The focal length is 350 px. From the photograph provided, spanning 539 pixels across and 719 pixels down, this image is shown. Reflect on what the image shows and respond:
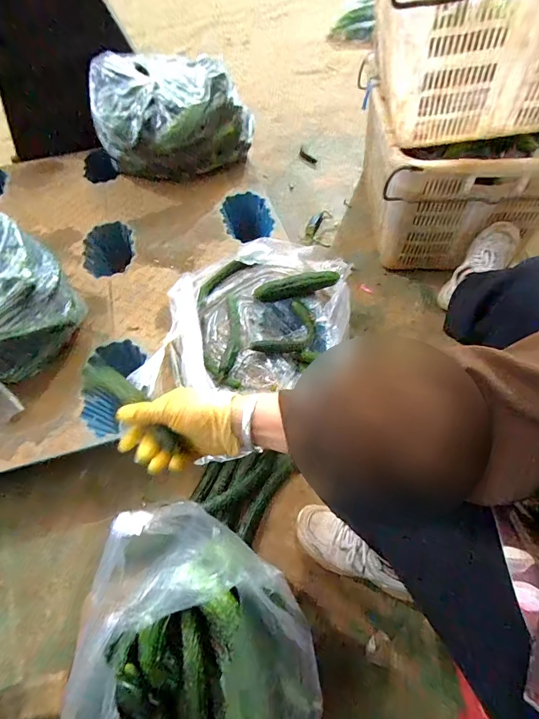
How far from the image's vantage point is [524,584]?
0.29 meters

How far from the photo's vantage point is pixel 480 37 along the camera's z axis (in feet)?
2.09

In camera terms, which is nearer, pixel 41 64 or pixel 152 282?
pixel 152 282

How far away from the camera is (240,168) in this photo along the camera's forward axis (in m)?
1.12

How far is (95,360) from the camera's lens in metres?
0.81

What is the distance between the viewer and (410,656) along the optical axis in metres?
0.61

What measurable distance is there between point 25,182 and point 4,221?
65.9cm

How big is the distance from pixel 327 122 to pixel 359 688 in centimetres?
181.6

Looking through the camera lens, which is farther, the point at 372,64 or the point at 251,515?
the point at 372,64

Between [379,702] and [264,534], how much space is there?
1.042 ft

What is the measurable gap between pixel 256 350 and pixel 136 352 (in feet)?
0.92

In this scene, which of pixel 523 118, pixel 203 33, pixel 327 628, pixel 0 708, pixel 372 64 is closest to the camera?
pixel 0 708

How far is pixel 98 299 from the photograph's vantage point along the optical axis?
2.922 feet

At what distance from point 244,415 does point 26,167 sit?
1.39m

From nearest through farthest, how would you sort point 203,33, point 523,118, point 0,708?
point 0,708
point 523,118
point 203,33

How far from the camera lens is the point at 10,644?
0.63 m

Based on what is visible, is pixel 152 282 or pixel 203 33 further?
pixel 203 33

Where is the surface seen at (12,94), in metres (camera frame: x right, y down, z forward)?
(-0.817, -0.844, 1.118)

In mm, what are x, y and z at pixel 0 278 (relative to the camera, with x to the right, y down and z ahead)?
(-516, -155, 673)

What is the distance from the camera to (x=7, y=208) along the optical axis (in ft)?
3.90

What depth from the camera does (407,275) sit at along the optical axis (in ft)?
3.49

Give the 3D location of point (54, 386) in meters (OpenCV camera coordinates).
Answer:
(-0.469, 0.059, 0.767)

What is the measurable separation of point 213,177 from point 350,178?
0.53 metres
